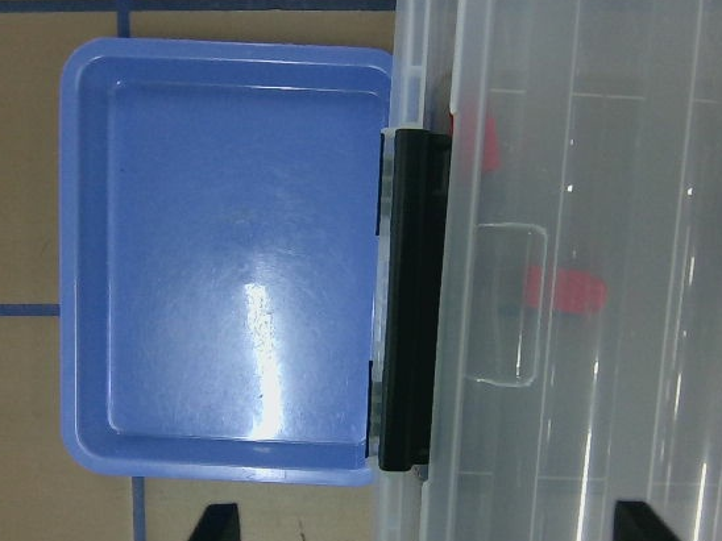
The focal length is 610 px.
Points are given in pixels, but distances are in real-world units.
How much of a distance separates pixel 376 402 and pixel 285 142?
245 mm

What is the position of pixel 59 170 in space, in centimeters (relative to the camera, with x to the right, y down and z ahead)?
(-22.9, -7.6, 47.5)

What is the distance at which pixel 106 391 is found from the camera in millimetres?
506

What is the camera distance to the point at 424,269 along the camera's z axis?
0.32 meters

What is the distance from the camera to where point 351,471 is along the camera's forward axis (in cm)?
48.0

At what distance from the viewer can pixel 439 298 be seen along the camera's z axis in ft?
1.06

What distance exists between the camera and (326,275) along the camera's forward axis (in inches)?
19.38

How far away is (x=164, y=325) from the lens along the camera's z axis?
0.50 m

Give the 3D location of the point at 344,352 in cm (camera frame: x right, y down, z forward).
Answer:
(-1.3, 6.6, 49.5)

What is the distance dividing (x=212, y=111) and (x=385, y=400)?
0.947 ft

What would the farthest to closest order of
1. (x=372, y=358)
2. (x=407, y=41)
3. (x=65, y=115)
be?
(x=65, y=115)
(x=372, y=358)
(x=407, y=41)

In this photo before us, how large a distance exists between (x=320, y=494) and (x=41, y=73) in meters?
0.41

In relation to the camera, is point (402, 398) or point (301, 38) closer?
point (402, 398)

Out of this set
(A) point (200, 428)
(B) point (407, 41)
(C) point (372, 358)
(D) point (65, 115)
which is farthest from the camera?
(A) point (200, 428)

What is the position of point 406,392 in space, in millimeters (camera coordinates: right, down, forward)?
(24, 65, 320)

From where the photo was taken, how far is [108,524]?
1.692ft

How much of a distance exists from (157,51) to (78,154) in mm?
99

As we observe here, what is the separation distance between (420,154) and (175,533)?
39.2 cm

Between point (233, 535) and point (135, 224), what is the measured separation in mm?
404

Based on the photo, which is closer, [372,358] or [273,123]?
[372,358]

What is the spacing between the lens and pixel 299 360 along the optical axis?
49.8 cm

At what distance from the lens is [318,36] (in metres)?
0.48

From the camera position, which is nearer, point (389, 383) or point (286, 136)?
point (389, 383)
